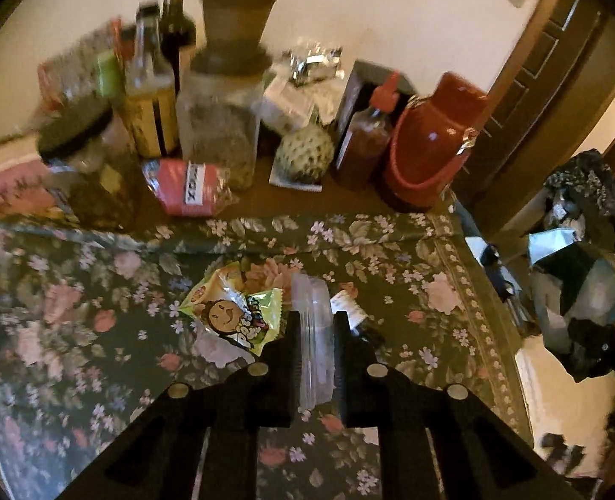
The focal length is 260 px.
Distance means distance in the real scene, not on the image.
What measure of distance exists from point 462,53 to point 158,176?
26.93 inches

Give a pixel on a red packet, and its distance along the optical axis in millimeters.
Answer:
(187, 189), 232 millimeters

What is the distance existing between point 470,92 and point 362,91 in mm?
132

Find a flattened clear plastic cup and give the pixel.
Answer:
(314, 345)

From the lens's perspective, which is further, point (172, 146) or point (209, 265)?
point (172, 146)

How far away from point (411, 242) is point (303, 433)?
25.7 cm

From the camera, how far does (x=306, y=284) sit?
0.430 ft

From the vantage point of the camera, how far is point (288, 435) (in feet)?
0.59

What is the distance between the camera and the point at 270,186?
32.5 centimetres

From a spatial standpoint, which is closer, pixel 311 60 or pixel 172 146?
pixel 172 146

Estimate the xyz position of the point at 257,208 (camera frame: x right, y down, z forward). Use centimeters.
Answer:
(-5.9, -4.8, 30.1)

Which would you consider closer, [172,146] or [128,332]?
[128,332]

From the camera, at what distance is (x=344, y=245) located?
29.3 cm

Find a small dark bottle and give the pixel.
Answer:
(353, 315)

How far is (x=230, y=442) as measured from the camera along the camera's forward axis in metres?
0.05

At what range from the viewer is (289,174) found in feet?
0.99

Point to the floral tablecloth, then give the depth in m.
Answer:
(105, 320), 0.195 m

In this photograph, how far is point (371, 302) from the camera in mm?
265

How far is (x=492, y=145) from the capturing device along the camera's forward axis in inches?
46.48

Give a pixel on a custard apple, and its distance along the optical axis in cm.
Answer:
[303,154], 29.2 cm

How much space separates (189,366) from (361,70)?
0.39m

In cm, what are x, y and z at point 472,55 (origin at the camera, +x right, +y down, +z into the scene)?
(40.1, -49.0, 41.4)

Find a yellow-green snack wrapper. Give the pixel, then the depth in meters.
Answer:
(237, 315), 0.224 meters
